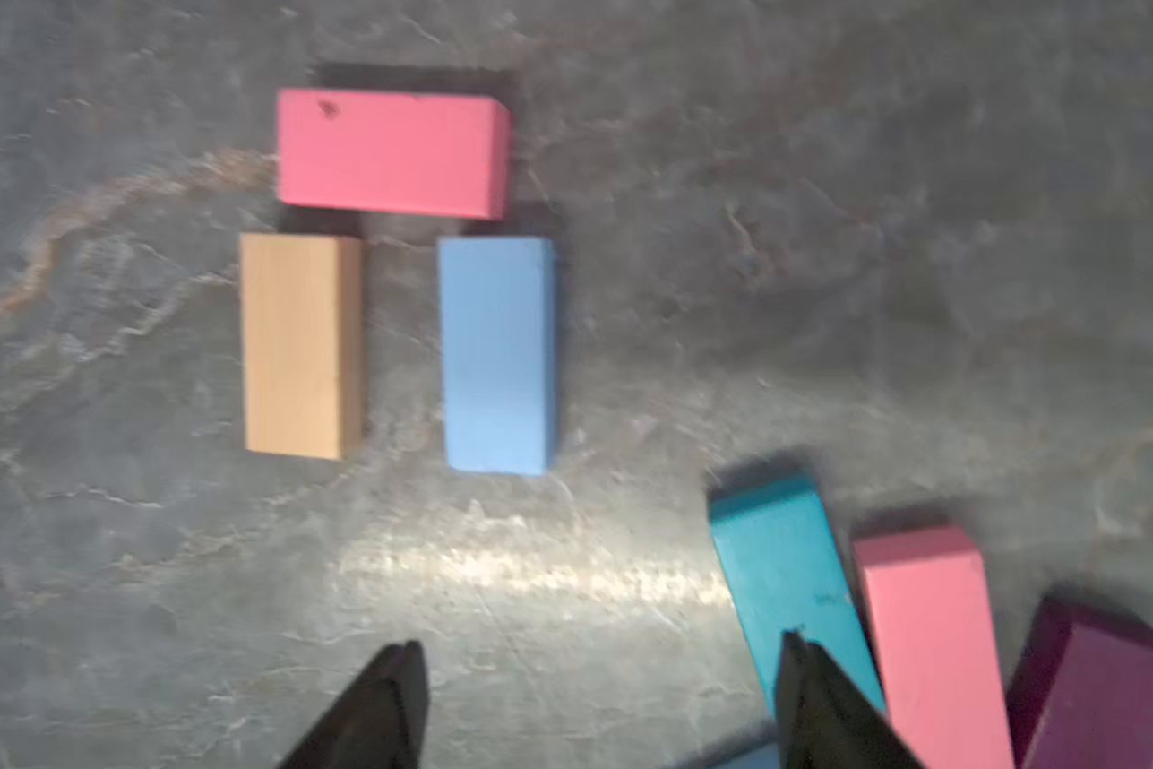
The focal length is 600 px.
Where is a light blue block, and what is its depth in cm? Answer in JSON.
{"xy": [497, 272], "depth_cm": 16.2}
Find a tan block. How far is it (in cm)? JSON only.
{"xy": [300, 275], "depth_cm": 17.0}
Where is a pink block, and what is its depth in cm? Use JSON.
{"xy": [372, 151], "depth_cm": 16.2}
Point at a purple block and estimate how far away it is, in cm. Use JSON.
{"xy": [1101, 675], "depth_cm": 15.2}
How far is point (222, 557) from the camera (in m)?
0.201
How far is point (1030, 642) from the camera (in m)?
0.166
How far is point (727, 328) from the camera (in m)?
0.169
